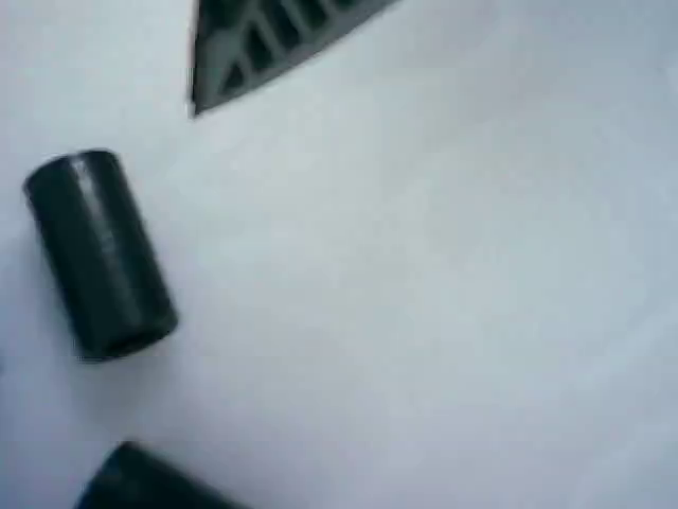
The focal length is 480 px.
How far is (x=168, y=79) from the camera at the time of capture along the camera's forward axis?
0.635 ft

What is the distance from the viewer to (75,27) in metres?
0.186

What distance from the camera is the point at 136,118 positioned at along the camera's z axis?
196 millimetres

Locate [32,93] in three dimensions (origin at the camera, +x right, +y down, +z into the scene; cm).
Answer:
(-12.6, -6.4, 19.0)

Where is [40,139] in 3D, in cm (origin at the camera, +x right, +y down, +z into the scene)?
(-12.5, -4.7, 19.3)

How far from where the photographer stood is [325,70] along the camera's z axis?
0.197 metres

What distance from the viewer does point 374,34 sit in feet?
0.641

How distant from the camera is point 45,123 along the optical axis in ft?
0.631

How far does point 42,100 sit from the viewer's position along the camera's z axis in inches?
7.50

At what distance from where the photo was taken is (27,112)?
7.52 inches
